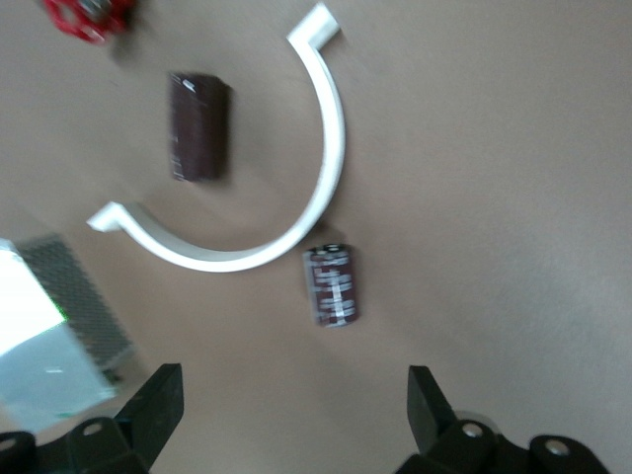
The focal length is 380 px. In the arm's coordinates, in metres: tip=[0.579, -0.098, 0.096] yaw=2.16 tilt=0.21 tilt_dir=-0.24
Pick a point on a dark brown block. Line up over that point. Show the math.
Dark brown block: pixel (197, 126)
Going straight down, the gripper lands at: (321, 314)
Offset right in the picture ≈ -0.071 m
Offset up in the picture ≈ 0.114 m
Picture right, in the arm's axes = (cos(yaw), sin(yaw)) = (cos(2.16), sin(2.16)) = (-0.556, 0.831)
Picture up, in the arm's axes = (-sin(yaw), cos(yaw)) = (-0.831, -0.556)
Move = offset right × picture right + offset up × picture up = -0.071 × (-0.556, 0.831) + 0.114 × (-0.831, -0.556) = (-0.055, -0.122) m
New position = tip + move = (0.579, -0.098) + (-0.055, -0.122) = (0.524, -0.220) m
Distance to move = √((-0.055)² + (-0.122)²) = 0.134 m
Already lined up (within 0.02 m)? 0.134 ≥ 0.02, so no
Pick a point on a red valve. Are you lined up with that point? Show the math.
Red valve: pixel (84, 15)
Going straight down, the gripper lands at: (321, 314)
Offset right in the picture ≈ -0.127 m
Offset up in the picture ≈ 0.173 m
Picture right, in the arm's axes = (cos(yaw), sin(yaw)) = (cos(2.16), sin(2.16)) = (-0.556, 0.831)
Picture up, in the arm's axes = (-sin(yaw), cos(yaw)) = (-0.831, -0.556)
Move = offset right × picture right + offset up × picture up = -0.127 × (-0.556, 0.831) + 0.173 × (-0.831, -0.556) = (-0.073, -0.202) m
New position = tip + move = (0.579, -0.098) + (-0.073, -0.202) = (0.506, -0.300) m
Distance to move = √((-0.073)² + (-0.202)²) = 0.215 m
Lined up (within 0.02 m)? 0.215 ≥ 0.02, so no
